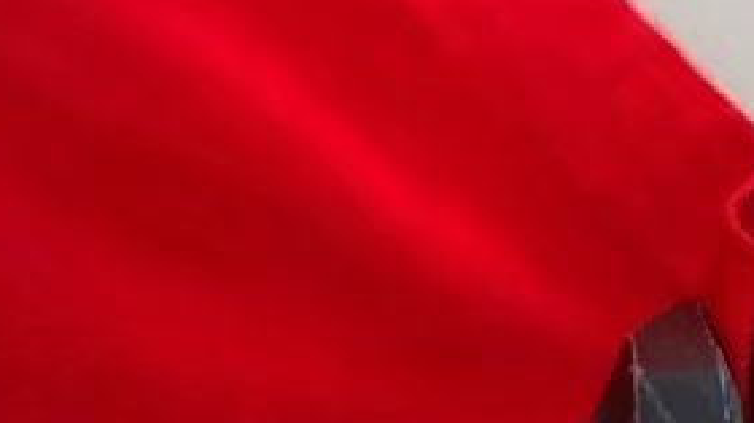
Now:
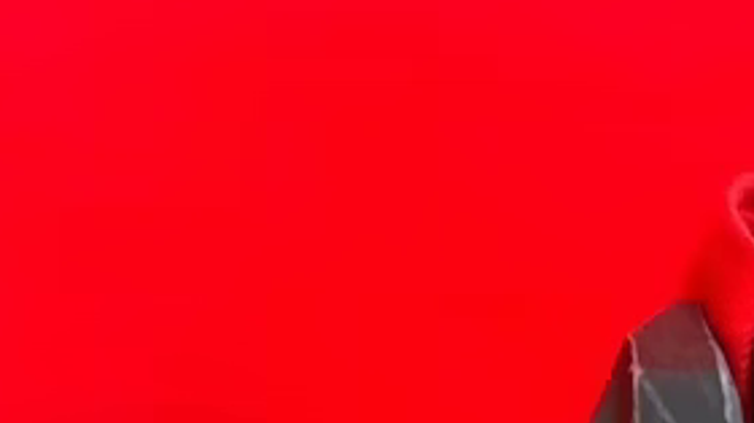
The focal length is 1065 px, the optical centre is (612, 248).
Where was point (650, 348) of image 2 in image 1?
on the gripper
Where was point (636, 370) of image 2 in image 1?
on the gripper
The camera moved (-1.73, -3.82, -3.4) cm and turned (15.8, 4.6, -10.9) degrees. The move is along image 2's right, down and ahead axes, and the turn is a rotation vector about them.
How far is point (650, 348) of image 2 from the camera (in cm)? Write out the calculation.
Same point in image 1: it moves with the camera, so can't triangulate
Estimated depth ≈ 7.9 cm
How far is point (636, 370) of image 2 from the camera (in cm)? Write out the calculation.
Same point in image 1: it moves with the camera, so can't triangulate
Estimated depth ≈ 7.6 cm
